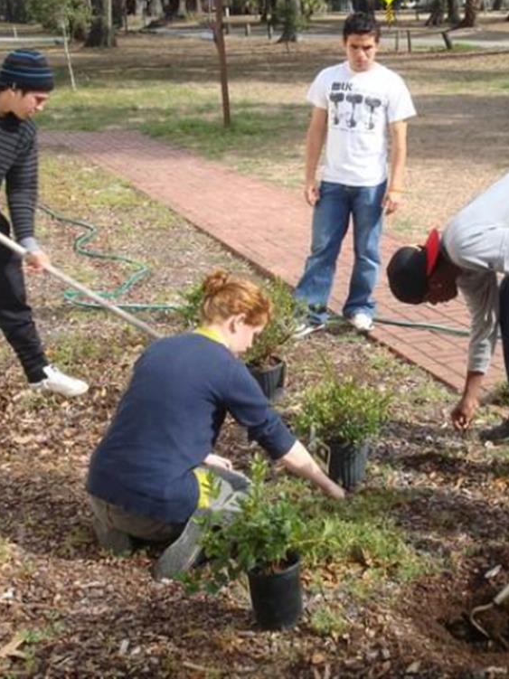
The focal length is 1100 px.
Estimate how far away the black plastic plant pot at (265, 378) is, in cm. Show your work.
Edge pixels: (273, 357), (273, 400)
Actual size ≈ 19.9 cm
Size in pixels = 400 − 357 = 43 px
Depth = focal length × actual size ÷ size in pixels = 1100 × 19.9 ÷ 43 = 509.1 cm
